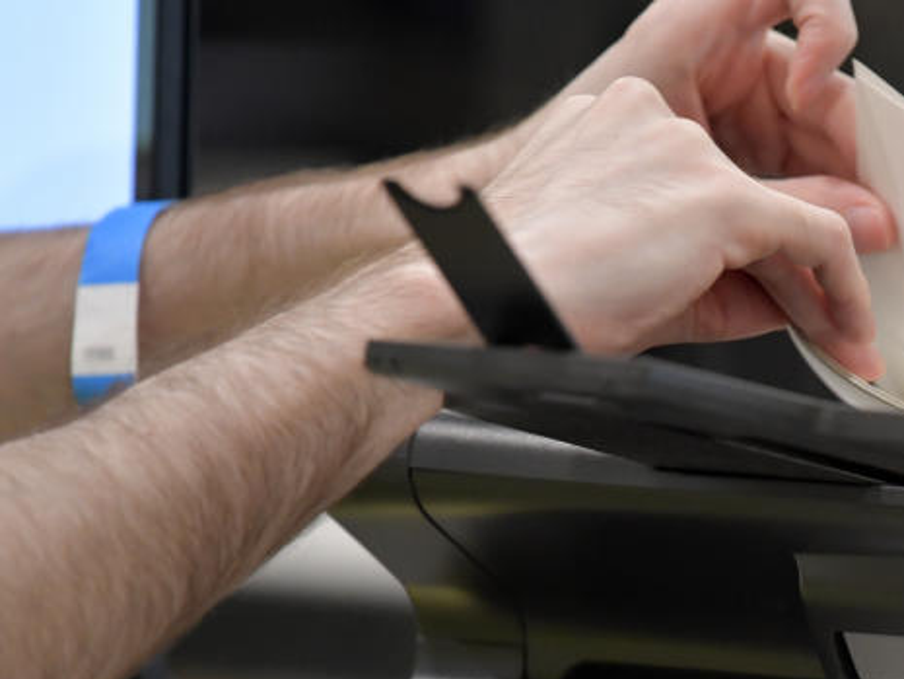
Input: Which sits in front relative to the camera, the paper output tray located at x=764, y=425 or the blue paper wristband located at x=109, y=300? Reply in plain English.
Output: Should be the paper output tray.
Input: If I'm looking through this camera, how far away is point x=76, y=339, in cm? Reply in plain English.
Output: Around 152.3cm.
Input: Is the distance from the camera to point x=677, y=399 smaller than the distance from the camera to point x=387, y=434?
Output: yes
Input: Point x=500, y=304 — depth, in cm? Reply in plain English.
Output: Point x=500, y=304 sits about 106.3cm away.
